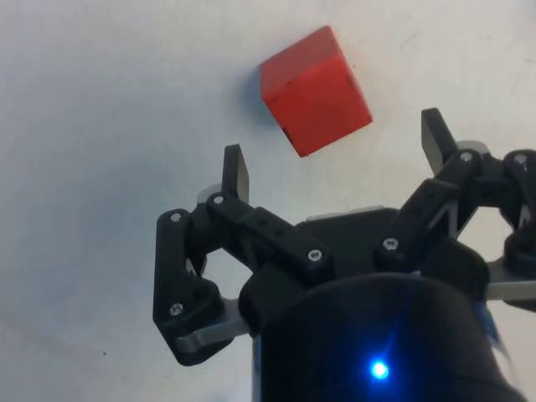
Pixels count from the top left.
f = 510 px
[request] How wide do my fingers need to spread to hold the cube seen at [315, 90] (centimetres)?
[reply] It's about 5.1 centimetres across.
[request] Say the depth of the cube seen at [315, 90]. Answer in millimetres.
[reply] I'd estimate 288 millimetres.
